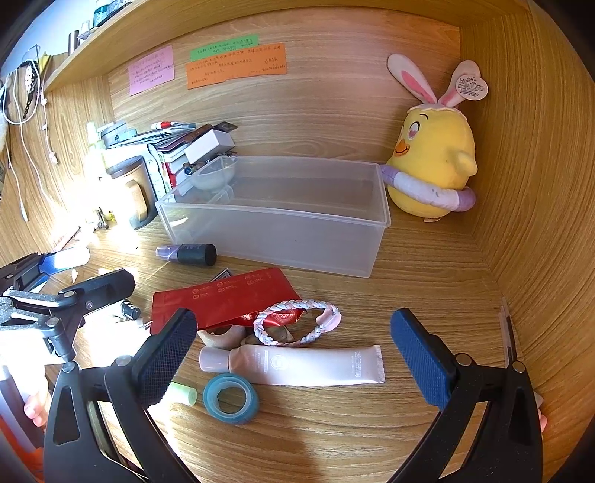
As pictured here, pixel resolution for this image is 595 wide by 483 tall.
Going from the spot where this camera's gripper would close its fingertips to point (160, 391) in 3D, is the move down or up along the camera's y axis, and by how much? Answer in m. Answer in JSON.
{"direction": "down", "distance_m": 0.017}

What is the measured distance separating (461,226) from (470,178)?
8.0cm

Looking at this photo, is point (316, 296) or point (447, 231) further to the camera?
point (447, 231)

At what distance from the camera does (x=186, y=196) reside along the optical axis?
11.20 inches

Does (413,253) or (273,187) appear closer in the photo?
(413,253)

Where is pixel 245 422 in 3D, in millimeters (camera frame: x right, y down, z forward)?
(-35, 129, 128)

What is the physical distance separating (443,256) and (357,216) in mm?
136

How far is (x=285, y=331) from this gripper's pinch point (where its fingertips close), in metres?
0.063

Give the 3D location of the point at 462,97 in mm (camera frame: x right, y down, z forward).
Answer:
(243, -214, 208)

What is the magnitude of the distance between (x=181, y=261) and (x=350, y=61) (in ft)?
1.330

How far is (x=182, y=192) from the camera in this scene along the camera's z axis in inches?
10.80

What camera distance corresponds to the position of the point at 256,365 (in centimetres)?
15.5

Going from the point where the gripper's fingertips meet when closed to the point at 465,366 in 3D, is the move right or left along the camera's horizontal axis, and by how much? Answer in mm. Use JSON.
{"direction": "right", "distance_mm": 59}

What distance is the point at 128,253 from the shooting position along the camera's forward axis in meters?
0.290

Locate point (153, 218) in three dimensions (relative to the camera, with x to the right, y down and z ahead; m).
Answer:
(-0.252, -0.050, 0.359)

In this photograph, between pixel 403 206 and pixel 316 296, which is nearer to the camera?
pixel 316 296

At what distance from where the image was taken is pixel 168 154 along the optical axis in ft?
1.140

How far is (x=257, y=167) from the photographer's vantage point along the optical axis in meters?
0.350

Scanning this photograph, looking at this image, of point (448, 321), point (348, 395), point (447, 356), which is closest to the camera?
point (447, 356)

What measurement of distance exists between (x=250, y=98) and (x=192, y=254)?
0.312 m

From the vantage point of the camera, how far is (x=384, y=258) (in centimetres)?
25.7

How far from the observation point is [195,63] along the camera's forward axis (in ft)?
1.041

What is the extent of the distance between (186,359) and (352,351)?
14.2 cm

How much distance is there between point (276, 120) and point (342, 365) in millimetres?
404

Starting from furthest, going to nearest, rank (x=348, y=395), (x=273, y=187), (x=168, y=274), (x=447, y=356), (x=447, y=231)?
1. (x=273, y=187)
2. (x=447, y=231)
3. (x=168, y=274)
4. (x=348, y=395)
5. (x=447, y=356)

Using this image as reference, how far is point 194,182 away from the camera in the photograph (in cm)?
29.7

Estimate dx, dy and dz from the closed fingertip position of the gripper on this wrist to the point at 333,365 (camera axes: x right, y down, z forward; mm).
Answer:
(29, 54, 26)
